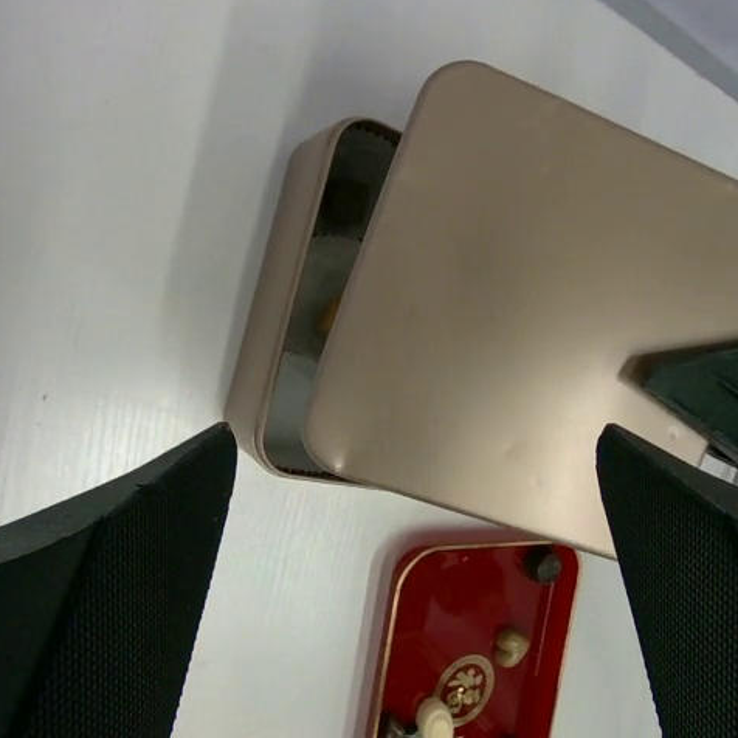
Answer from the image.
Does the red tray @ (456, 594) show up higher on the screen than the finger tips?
No.
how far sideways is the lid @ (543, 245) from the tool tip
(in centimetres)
5.3 to the right
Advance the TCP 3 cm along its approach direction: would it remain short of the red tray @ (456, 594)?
Yes.
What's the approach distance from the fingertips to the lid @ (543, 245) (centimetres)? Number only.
12.5
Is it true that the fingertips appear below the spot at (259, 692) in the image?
No.
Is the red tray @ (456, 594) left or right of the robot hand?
right
